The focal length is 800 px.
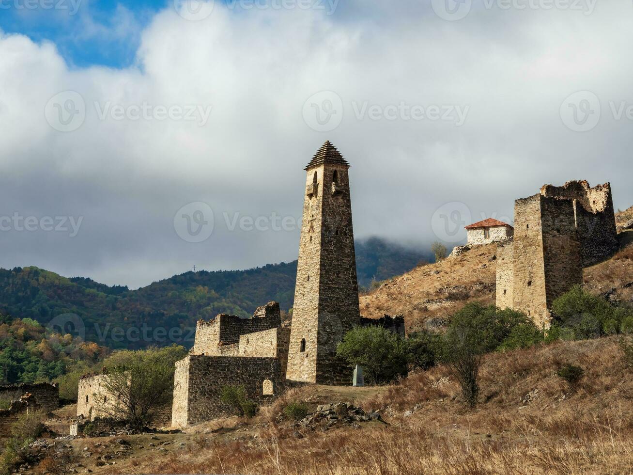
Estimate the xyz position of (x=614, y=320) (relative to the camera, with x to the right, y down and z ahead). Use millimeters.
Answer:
(12117, 3359, 32656)

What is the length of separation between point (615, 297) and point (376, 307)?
82.1ft

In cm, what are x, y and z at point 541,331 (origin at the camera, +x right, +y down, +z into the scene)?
(986, 411, 3522)

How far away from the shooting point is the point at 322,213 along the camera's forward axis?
36.6 meters

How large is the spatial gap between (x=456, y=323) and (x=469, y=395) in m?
12.8

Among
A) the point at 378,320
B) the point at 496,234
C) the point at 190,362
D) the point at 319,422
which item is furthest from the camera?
the point at 496,234

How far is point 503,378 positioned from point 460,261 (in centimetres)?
4097

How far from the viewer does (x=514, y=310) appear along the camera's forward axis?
126ft

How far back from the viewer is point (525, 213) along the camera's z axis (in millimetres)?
38875

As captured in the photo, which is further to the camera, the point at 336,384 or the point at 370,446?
the point at 336,384

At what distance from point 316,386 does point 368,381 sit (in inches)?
115

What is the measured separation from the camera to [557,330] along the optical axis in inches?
1309

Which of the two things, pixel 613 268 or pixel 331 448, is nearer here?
pixel 331 448

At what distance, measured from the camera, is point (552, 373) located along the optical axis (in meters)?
26.8

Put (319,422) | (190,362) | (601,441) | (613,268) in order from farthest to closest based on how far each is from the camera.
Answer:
1. (613,268)
2. (190,362)
3. (319,422)
4. (601,441)

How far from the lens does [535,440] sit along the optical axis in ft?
55.1

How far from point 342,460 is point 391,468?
1.73 metres

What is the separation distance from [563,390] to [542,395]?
2.33 ft

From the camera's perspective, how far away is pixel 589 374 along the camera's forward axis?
83.5ft

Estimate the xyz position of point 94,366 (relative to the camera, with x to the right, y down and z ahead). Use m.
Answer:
(-21.03, 12.21, 75.94)

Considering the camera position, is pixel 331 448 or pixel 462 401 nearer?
pixel 331 448

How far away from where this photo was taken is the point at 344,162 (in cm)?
3756

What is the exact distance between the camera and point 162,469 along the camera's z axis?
22344 millimetres
